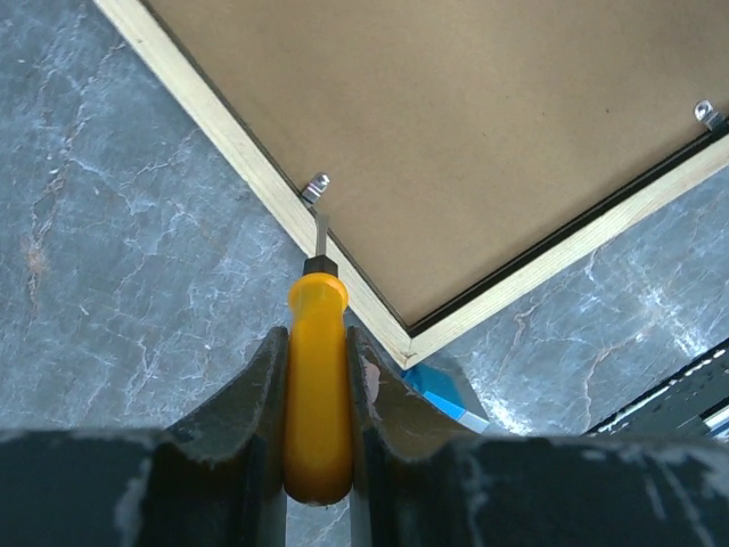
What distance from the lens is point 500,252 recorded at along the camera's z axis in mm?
275

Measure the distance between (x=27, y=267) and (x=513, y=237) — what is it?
26.3cm

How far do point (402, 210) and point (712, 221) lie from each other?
0.182 m

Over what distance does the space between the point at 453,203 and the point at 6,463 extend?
244 mm

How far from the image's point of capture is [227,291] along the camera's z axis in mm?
273

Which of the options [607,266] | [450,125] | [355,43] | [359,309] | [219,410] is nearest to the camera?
[219,410]

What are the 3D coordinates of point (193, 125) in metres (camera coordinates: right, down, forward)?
(-0.084, -0.072, 0.235)

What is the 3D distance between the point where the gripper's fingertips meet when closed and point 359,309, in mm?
120

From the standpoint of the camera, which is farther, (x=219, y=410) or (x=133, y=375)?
(x=133, y=375)

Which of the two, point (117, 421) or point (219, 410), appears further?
point (117, 421)

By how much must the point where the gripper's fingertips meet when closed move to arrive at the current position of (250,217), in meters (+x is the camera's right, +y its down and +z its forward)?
(-0.047, -0.049, 0.109)

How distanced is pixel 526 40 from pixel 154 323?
242 millimetres

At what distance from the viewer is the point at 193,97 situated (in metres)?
0.218

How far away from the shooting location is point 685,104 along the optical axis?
0.253 meters

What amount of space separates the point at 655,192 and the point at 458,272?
0.106m

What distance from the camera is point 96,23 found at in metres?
0.211

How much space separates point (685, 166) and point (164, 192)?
0.865ft

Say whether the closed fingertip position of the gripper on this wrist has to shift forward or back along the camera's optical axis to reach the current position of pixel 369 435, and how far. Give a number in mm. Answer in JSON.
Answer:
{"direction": "back", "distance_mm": 76}

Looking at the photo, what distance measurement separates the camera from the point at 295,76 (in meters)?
0.225

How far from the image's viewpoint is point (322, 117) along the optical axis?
234 mm

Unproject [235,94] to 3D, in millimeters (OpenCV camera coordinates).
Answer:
(-60, -83, 224)

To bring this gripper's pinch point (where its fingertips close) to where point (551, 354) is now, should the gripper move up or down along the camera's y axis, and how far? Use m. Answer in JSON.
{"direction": "down", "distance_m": 0.032}

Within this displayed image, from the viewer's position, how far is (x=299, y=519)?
0.354 meters

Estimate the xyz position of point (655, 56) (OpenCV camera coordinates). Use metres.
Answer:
(0.136, -0.102, 0.242)

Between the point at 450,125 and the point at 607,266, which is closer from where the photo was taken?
the point at 450,125

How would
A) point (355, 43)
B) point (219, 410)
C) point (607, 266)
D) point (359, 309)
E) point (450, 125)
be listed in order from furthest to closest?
point (607, 266)
point (359, 309)
point (450, 125)
point (355, 43)
point (219, 410)

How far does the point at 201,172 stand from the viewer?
24.4 centimetres
